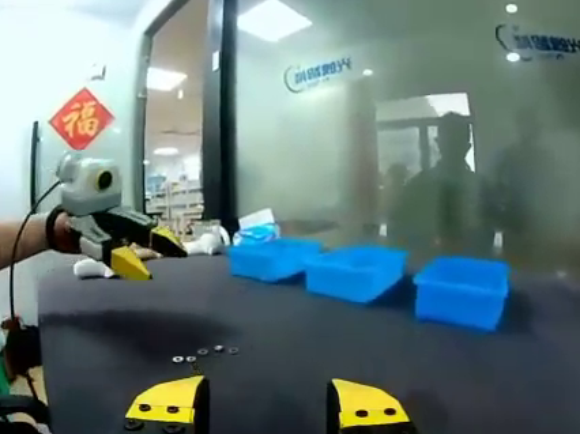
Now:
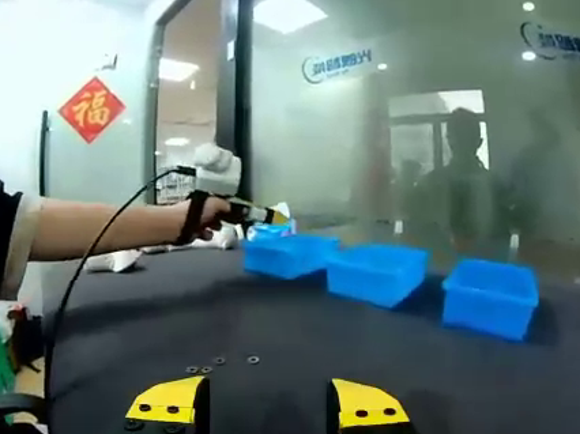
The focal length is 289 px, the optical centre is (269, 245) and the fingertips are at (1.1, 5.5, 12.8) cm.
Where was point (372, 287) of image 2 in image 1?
[348, 286]
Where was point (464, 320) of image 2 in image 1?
[436, 313]
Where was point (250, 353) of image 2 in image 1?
[240, 354]
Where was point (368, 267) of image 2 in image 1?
[345, 267]
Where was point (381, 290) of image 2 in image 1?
[357, 288]
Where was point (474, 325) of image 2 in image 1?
[446, 318]
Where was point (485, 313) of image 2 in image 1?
[457, 306]
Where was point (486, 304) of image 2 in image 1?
[458, 297]
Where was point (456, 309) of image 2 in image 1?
[428, 303]
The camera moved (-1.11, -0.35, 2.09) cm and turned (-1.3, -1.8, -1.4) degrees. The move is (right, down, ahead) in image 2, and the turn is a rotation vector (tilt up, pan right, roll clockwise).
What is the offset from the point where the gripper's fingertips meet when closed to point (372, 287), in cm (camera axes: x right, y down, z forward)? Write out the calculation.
Match in image 1: (348, 286)
Lens distortion: too large to triangulate
Depth ≈ 36.1 cm
Right of the camera ≈ 13.6 cm
Down from the camera ≈ 5.6 cm
From the fingertips = (right, down, depth) - fingertips = (13.6, 5.6, 36.1) - (1.1, 5.5, 12.8) = (12.5, 0.1, 23.3) cm
Would closing now pinch that exact spot? no
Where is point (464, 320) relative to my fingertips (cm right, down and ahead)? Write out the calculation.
Match in image 1: (436, 313)
Lens distortion: too large to triangulate
Depth ≈ 26.6 cm
Right of the camera ≈ 22.3 cm
Down from the camera ≈ 8.6 cm
From the fingertips = (right, down, depth) - fingertips = (22.3, 8.6, 26.6) - (1.1, 5.5, 12.8) = (21.2, 3.1, 13.8) cm
Would closing now pinch that exact spot? no
